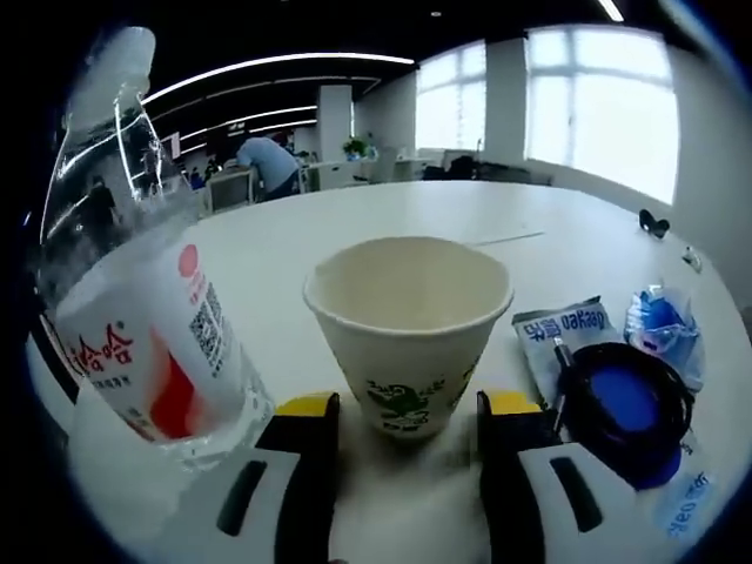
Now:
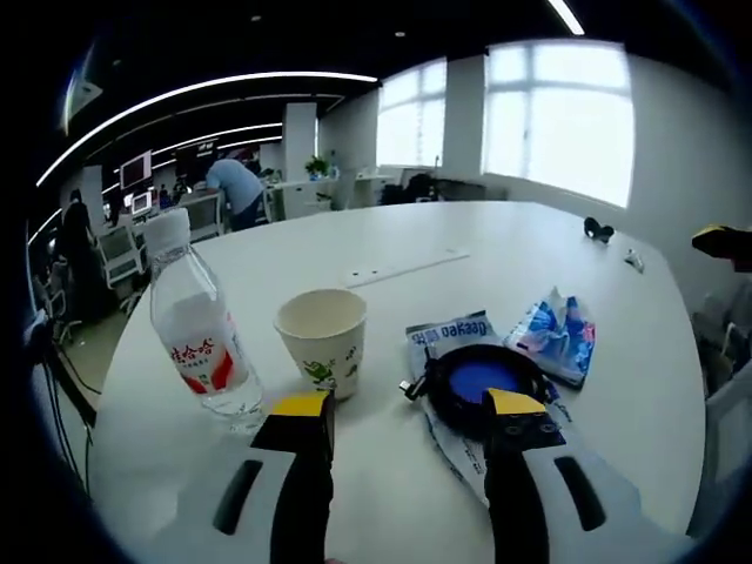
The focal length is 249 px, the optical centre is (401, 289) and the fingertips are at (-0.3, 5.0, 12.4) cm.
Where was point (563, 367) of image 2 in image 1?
[688, 374]
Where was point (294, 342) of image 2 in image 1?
[345, 336]
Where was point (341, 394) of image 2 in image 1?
[425, 428]
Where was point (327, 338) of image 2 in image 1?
[425, 338]
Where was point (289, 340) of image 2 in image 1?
[334, 330]
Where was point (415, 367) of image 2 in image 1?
[537, 374]
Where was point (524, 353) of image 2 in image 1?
[656, 355]
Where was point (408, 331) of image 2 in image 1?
[516, 320]
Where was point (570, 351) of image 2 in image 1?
[693, 354]
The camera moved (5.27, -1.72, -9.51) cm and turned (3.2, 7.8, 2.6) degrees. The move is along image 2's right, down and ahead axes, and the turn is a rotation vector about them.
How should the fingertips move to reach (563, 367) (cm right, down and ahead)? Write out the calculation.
In image 1: (688, 374)
Lens distortion: too large to triangulate
Depth by eye ≈ 20.5 cm
Right of the camera ≈ 16.4 cm
Down from the camera ≈ 7.9 cm
Offset = (right, down, depth) - fingertips = (16.4, 7.9, 20.5) - (-0.3, 5.0, 12.4) = (16.7, 2.9, 8.1) cm
Would the fingertips close on that exact spot? no
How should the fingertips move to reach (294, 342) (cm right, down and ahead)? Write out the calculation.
In image 1: (345, 336)
Lens distortion: too large to triangulate
Depth by eye ≈ 15.9 cm
Right of the camera ≈ -7.4 cm
Down from the camera ≈ 3.7 cm
Offset = (right, down, depth) - fingertips = (-7.4, 3.7, 15.9) - (-0.3, 5.0, 12.4) = (-7.1, -1.3, 3.5) cm
Would the fingertips close on that exact spot? no
